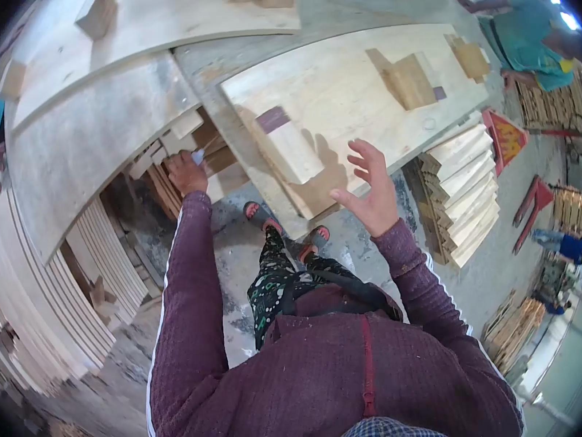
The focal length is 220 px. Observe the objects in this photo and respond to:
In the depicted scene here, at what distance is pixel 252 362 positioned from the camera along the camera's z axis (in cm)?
19.9

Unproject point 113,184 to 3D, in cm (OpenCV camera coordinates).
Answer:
(-98.2, -19.1, 94.2)

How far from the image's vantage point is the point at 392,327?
224mm

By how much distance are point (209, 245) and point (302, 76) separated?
0.348m

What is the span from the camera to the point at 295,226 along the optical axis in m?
0.428

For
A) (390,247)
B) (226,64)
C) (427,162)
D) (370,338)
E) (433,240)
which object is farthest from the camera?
(433,240)

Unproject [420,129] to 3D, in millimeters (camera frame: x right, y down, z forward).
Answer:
(296, -206, 423)

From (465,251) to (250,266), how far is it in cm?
149.5

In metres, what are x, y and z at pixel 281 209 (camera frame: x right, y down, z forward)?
(-0.018, -0.016, 0.412)

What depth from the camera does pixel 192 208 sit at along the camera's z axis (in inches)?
15.63

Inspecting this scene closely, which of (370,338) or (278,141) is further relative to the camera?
(278,141)

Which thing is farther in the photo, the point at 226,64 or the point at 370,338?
the point at 226,64

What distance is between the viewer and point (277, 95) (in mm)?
342

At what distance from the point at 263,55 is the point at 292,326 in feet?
1.510

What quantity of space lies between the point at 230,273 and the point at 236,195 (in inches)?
18.20

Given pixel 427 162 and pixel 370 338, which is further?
pixel 427 162

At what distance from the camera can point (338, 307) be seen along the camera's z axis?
0.342 m

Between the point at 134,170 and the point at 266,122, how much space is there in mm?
541

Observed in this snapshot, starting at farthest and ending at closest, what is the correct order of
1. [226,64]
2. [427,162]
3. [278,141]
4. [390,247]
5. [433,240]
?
1. [433,240]
2. [427,162]
3. [226,64]
4. [390,247]
5. [278,141]

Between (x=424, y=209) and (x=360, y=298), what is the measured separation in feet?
4.370

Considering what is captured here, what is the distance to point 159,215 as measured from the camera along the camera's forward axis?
3.572 ft

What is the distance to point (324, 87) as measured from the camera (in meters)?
0.362

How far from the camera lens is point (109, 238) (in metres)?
0.864
